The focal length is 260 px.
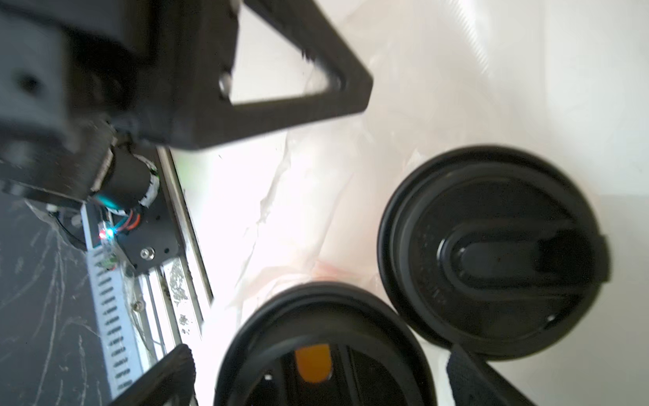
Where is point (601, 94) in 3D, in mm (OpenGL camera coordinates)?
(313, 114, -309)

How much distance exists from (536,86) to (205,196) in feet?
1.35

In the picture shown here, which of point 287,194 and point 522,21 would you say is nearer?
point 287,194

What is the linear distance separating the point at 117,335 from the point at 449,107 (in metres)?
0.45

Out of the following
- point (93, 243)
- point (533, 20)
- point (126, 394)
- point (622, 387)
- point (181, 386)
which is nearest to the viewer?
point (126, 394)

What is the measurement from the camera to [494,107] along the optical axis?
0.32m

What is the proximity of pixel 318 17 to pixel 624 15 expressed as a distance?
1.484ft

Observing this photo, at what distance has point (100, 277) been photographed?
301 mm

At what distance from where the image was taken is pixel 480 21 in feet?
1.13

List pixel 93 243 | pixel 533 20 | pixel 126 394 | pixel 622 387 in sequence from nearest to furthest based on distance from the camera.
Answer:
1. pixel 126 394
2. pixel 622 387
3. pixel 93 243
4. pixel 533 20

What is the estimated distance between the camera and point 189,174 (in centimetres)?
32.8

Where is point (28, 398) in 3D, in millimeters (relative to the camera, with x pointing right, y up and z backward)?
(-326, -201, -276)

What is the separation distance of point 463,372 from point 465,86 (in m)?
0.33

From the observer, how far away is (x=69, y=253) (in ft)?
1.02

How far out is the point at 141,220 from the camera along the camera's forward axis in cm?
30.7

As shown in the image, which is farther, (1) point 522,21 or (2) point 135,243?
(1) point 522,21

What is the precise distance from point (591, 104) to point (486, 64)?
0.12m

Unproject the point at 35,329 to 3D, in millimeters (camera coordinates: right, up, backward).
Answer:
(-337, -137, -294)

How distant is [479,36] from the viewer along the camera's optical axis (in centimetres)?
34.0

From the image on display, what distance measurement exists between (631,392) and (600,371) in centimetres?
2.6

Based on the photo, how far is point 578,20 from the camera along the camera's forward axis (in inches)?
13.17

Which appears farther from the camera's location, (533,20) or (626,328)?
(533,20)

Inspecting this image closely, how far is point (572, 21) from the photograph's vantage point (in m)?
0.34
